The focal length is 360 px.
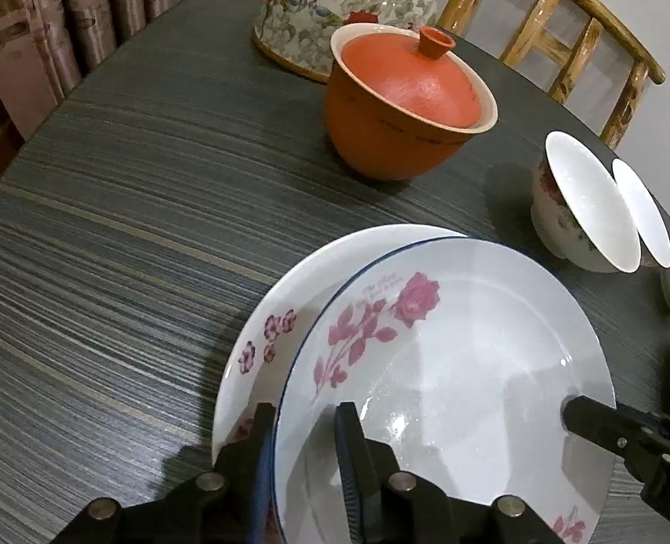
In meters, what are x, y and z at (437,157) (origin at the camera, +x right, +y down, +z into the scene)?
(0.050, -0.057, 0.165)

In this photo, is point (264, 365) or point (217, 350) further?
point (217, 350)

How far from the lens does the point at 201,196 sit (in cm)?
18.0

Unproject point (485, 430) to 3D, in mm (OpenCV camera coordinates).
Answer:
(75, 75, 152)

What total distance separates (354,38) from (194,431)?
20.0 centimetres

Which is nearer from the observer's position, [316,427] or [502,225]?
[316,427]

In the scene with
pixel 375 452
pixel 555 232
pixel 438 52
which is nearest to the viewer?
pixel 375 452

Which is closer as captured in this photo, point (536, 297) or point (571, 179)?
point (536, 297)

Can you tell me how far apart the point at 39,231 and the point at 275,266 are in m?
0.137

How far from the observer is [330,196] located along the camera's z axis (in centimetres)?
20.2

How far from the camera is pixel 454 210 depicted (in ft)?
0.746

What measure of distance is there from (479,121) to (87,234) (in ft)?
0.677

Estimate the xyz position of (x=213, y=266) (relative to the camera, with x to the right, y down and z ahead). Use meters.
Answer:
(-0.059, -0.003, 0.169)

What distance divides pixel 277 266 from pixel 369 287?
0.198 feet

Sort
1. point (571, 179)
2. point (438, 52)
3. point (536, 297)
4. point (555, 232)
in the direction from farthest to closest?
point (571, 179)
point (555, 232)
point (536, 297)
point (438, 52)

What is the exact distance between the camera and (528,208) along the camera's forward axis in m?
0.253

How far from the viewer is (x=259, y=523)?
0.065 m

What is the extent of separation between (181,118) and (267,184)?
75 millimetres

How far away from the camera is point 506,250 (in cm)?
15.7

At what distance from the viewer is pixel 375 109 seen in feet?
0.458

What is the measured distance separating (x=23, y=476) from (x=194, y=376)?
0.363 feet

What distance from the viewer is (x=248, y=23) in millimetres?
245

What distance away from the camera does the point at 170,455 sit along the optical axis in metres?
0.131
